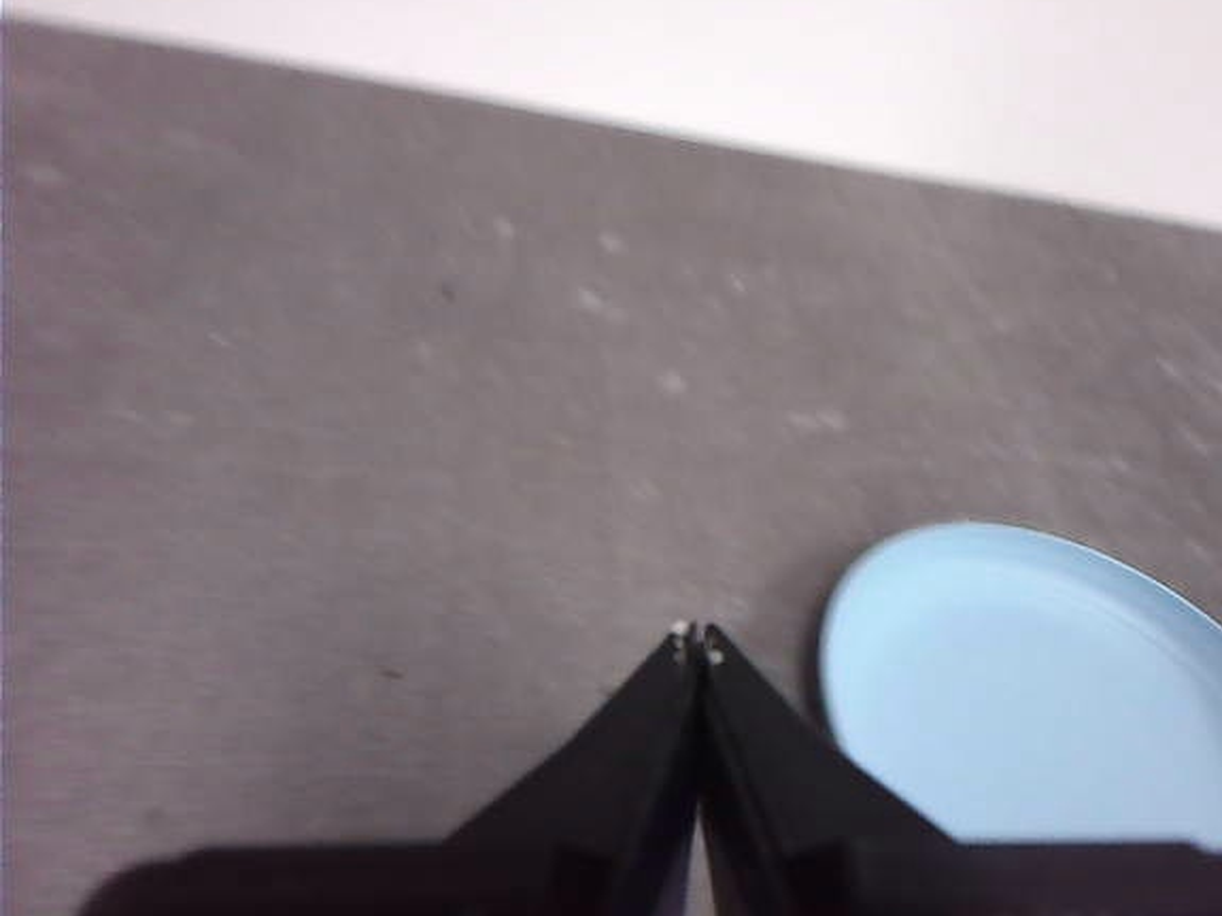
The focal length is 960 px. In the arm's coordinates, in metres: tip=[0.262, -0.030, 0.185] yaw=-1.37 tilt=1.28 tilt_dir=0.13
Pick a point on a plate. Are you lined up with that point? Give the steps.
Plate: at (1027, 685)
Spot straight below the gripper: below the image
Gap right in the image ≈ 0.177 m
Gap up in the image ≈ 0.166 m
Image right, in the arm's axes = (cos(yaw), sin(yaw)) = (cos(-1.37), sin(-1.37)) = (0.199, -0.980)
Image up, in the arm's axes = (-sin(yaw), cos(yaw)) = (0.980, 0.199)
Move = gap right × image right + gap up × image up = 0.177 × (0.199, -0.980) + 0.166 × (0.980, 0.199) = (0.198, -0.140) m
Target = tip + move = (0.262, -0.030) + (0.198, -0.140) = (0.460, -0.170) m
Length of the move = √(0.198² + (-0.140)²) = 0.242 m
Lined up (within 0.02 m)? 0.242 ≥ 0.02, so no
